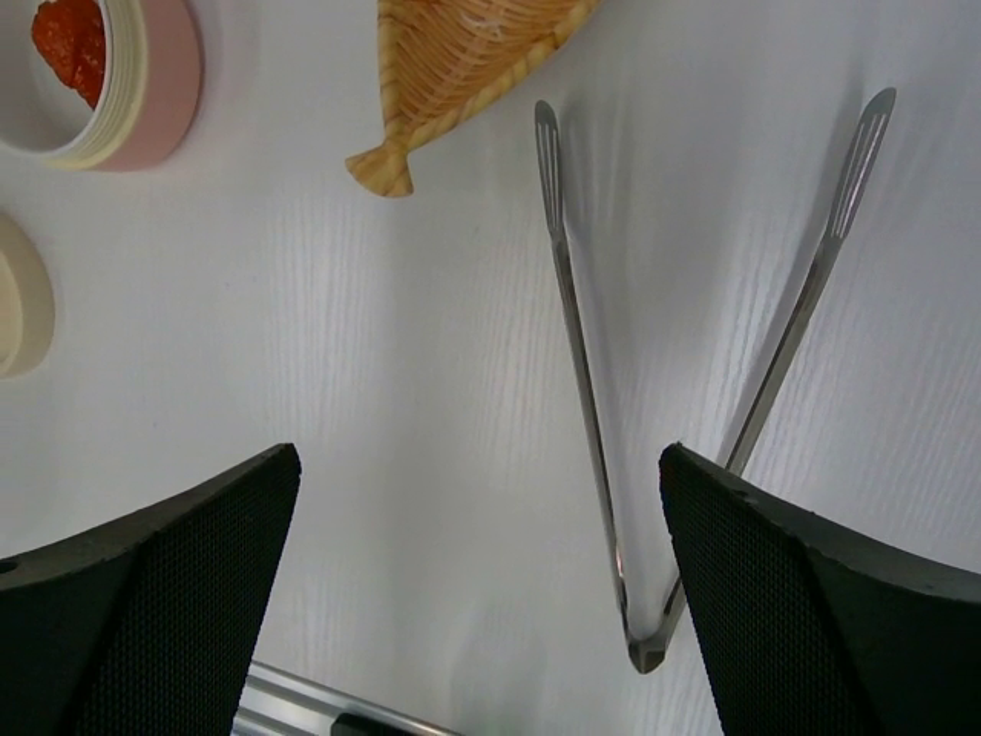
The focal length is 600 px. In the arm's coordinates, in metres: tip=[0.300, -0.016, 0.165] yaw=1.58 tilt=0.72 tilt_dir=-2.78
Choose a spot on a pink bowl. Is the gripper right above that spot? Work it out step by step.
Pink bowl: pixel (161, 77)
Going straight down, the gripper lands at: (568, 353)
Gap right in the picture ≈ -0.197 m
Gap up in the picture ≈ 0.130 m
Picture right, in the arm's axes = (cos(yaw), sin(yaw)) = (cos(1.58), sin(1.58)) = (-0.009, 1.000)
Picture up, in the arm's axes = (-sin(yaw), cos(yaw)) = (-1.000, -0.009)
Move = gap right × picture right + gap up × picture up = -0.197 × (-0.009, 1.000) + 0.130 × (-1.000, -0.009) = (-0.128, -0.198) m
New position = tip + move = (0.300, -0.016) + (-0.128, -0.198) = (0.172, -0.214) m
Length of the move = √((-0.128)² + (-0.198)²) = 0.236 m
Lined up (within 0.02 m)? 0.236 ≥ 0.02, so no
